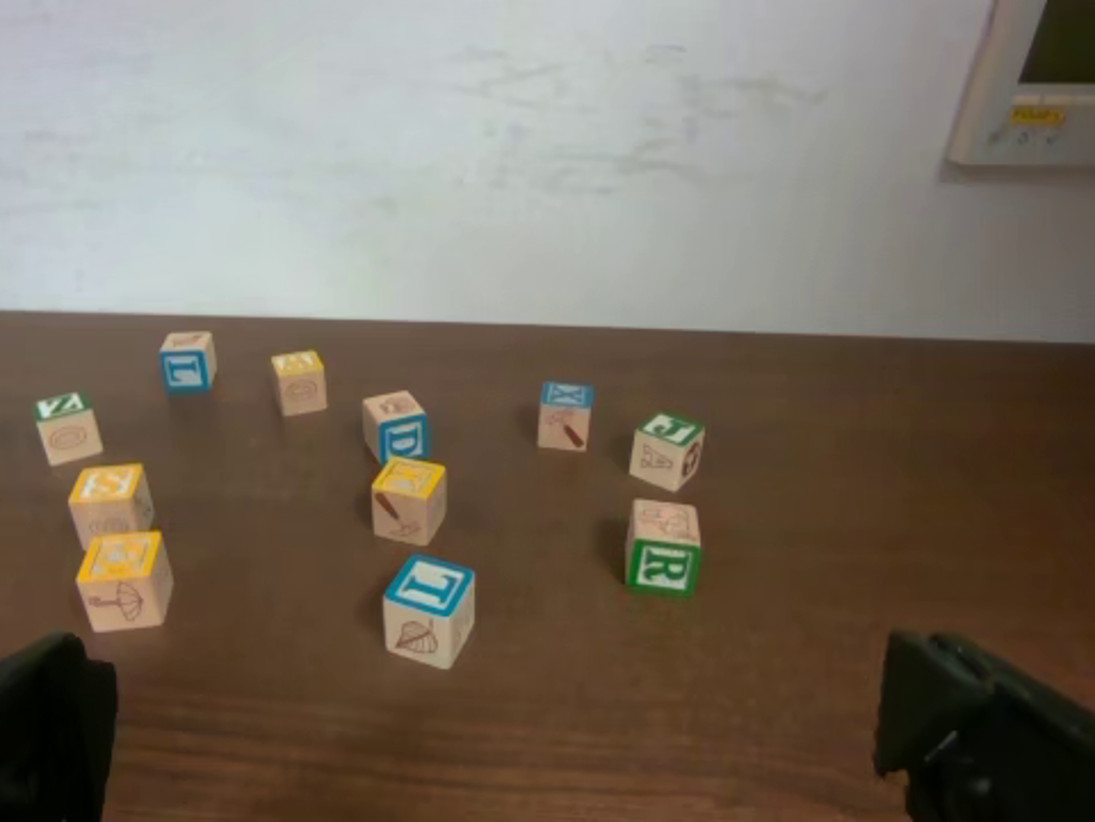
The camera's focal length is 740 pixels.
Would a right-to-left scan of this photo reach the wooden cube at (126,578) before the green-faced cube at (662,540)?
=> no
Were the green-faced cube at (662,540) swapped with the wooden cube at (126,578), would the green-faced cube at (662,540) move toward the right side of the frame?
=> no
